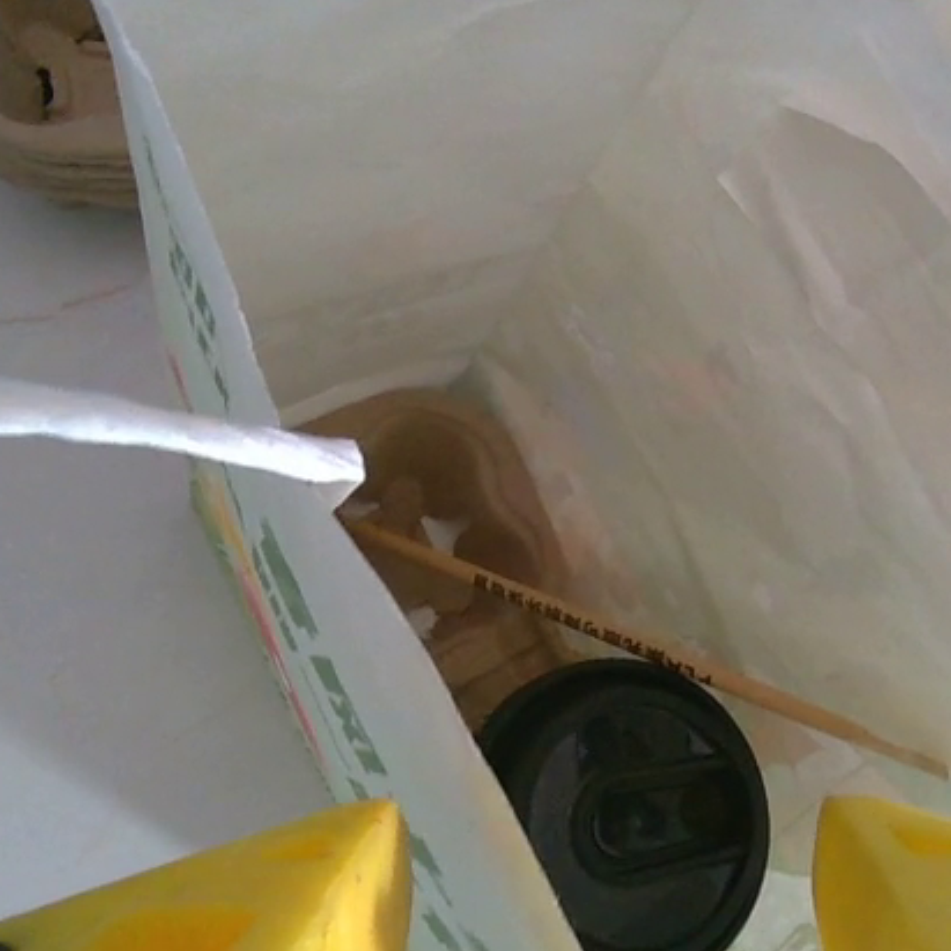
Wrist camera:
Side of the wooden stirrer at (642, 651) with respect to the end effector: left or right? Right
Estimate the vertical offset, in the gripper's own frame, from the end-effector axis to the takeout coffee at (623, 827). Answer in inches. Down 4.2 in
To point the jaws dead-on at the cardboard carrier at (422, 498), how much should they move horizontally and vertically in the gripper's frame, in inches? Left 2.8 in / down 3.2 in
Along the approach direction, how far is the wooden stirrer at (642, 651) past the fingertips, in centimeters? Roughly 15.2 cm
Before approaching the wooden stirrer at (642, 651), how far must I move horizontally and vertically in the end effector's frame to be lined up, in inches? Right 0.4 in / down 3.2 in
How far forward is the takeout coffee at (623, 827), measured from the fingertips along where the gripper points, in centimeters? Roughly 10.9 cm
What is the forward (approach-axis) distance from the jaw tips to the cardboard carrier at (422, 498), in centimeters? Roughly 25.7 cm
